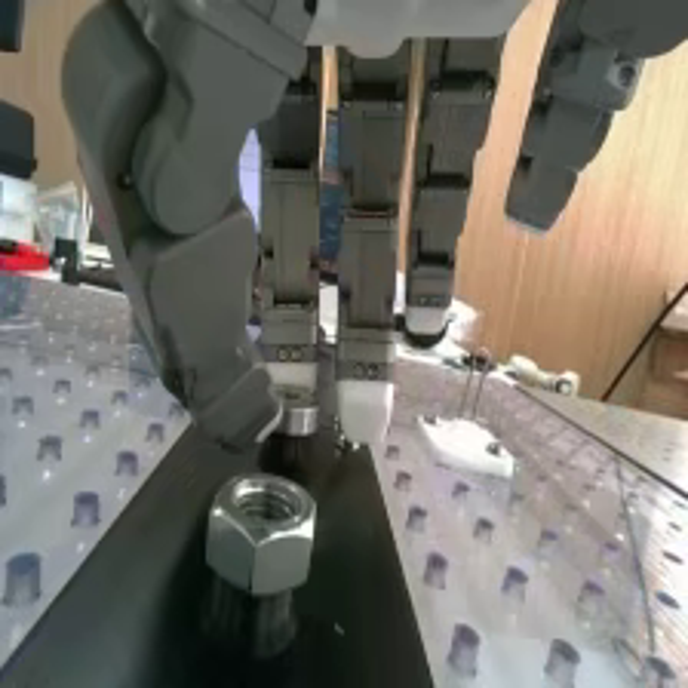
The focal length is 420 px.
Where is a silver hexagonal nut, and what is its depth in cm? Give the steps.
Position in the image: (262, 529)
Opposite edges: (211, 529), (312, 541)
Size in pixels = sqrt((312 - 211)^2 + (541 - 529)^2) = 102 px
Actual size ≈ 1.7 cm
Depth = focal length * actual size / size in pixels = 420 * 1.7 / 102 = 7.0 cm
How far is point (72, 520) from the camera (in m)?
0.106
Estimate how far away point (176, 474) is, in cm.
11.8
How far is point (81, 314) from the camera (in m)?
0.298
